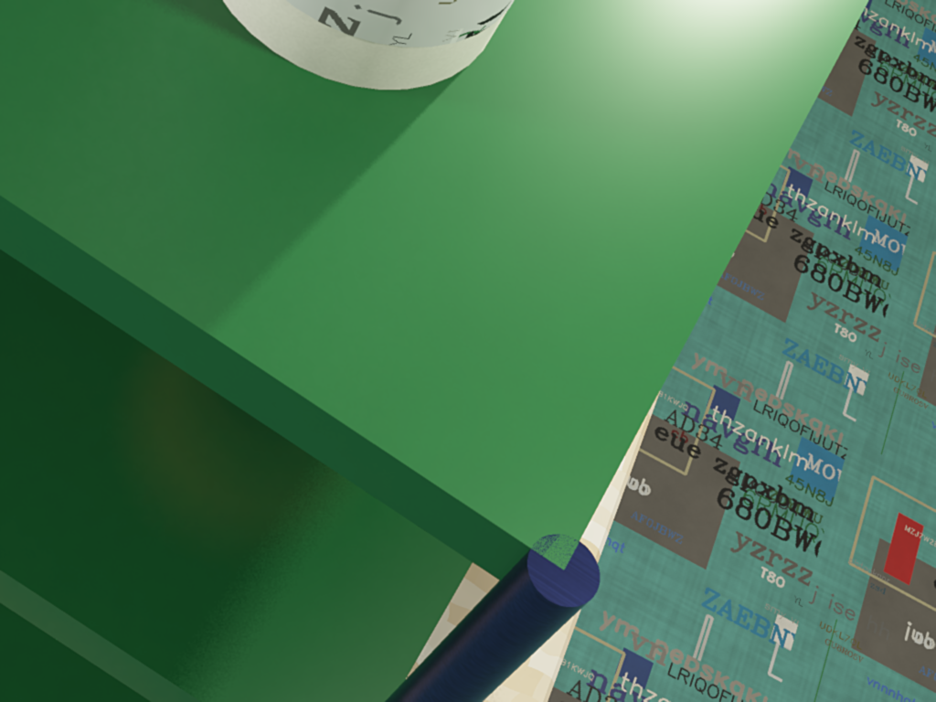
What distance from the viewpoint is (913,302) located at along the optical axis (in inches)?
82.04

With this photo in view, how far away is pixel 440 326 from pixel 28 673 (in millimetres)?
277

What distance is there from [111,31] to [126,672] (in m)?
0.170

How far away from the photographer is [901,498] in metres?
1.951

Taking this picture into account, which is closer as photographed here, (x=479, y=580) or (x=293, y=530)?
(x=293, y=530)

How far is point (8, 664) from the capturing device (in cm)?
62.6

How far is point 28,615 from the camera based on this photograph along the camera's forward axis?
0.504 metres

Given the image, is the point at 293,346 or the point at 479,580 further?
the point at 479,580

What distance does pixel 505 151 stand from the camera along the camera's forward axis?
1.422ft

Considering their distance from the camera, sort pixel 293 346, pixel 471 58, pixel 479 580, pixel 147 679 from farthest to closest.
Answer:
pixel 479 580 > pixel 147 679 > pixel 471 58 > pixel 293 346

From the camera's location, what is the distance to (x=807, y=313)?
202.3 cm

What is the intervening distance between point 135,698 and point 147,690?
0.446 feet

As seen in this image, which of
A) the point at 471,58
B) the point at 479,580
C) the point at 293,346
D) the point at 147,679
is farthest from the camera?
the point at 479,580

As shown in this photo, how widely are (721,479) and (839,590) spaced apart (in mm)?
147

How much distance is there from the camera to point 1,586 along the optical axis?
499 millimetres

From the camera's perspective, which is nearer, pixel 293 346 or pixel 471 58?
pixel 293 346

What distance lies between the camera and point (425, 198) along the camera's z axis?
0.419 metres

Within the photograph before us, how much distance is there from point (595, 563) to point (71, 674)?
289 millimetres

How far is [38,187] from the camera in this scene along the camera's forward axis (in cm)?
38.6

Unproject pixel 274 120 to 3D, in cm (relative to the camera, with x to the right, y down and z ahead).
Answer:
(-3.9, -4.7, 41.5)

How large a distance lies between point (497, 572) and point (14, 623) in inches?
11.03

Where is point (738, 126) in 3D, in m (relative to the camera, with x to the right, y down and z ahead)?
(0.061, -0.051, 0.463)

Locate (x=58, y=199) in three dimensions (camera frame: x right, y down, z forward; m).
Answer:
(-0.078, -0.029, 0.387)
